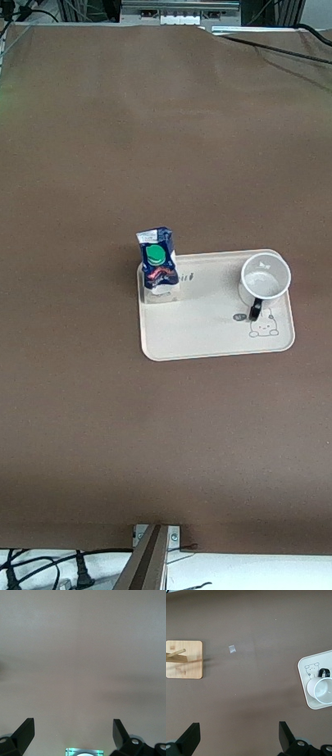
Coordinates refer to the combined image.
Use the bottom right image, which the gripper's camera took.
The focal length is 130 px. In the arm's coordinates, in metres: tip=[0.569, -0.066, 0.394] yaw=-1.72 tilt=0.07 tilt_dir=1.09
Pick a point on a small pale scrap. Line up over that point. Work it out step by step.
Small pale scrap: pixel (232, 648)
Where the gripper would land: (252, 683)
Error right in the image ≈ -0.084 m
Error up in the image ≈ 0.143 m
Image right, in the arm's axes = (cos(yaw), sin(yaw)) = (cos(-1.72), sin(-1.72)) = (-0.149, -0.989)
Image up, in the arm's axes = (-sin(yaw), cos(yaw)) = (0.989, -0.149)
Move = error right * image right + error up * image up = -0.084 * (-0.149, -0.989) + 0.143 * (0.989, -0.149) = (0.154, 0.062) m
Target = tip + move = (0.569, -0.066) + (0.154, 0.062) = (0.723, -0.004) m
Distance to move = sqrt(0.154^2 + 0.062^2) = 0.166 m
Lined up already (within 0.02 m)? 0.166 >= 0.02, so no
